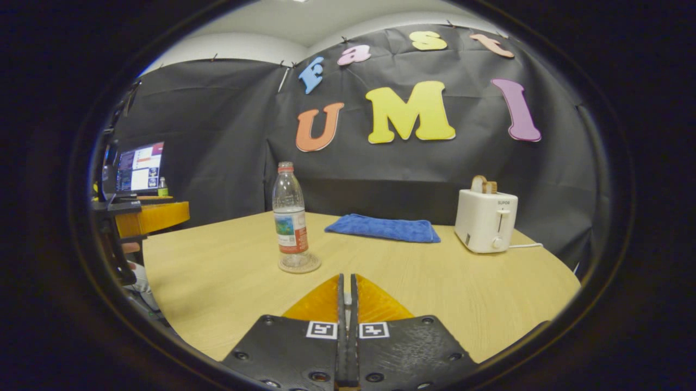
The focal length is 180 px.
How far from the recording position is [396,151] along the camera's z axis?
0.641 m

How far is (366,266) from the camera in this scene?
0.322m

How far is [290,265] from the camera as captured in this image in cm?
30.5

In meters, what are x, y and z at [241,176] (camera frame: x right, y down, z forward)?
(-0.702, -0.171, 0.944)

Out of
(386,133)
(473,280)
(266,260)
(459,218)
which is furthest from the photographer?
(386,133)

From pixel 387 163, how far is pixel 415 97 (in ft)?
1.165

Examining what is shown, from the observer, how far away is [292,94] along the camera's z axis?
3.237ft

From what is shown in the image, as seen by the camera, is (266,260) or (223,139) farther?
(223,139)

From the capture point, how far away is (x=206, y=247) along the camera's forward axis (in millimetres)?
342

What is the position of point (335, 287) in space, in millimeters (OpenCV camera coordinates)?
(-11, 74, 115)

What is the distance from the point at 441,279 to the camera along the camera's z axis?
0.816 ft

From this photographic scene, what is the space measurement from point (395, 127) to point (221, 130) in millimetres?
1054

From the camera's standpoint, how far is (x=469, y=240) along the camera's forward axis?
34.6cm

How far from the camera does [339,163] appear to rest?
780 mm

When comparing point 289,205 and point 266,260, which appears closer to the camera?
point 289,205

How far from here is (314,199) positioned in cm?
86.2

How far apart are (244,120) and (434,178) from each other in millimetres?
1204

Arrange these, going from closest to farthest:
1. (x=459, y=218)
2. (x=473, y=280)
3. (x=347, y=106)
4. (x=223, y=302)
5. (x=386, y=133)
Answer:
(x=223, y=302) < (x=473, y=280) < (x=459, y=218) < (x=386, y=133) < (x=347, y=106)

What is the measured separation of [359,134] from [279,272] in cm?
68.6

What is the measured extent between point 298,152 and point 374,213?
0.584 m

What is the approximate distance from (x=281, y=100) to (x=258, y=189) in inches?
30.42

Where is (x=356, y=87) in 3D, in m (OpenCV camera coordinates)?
(0.033, -0.668, 0.722)
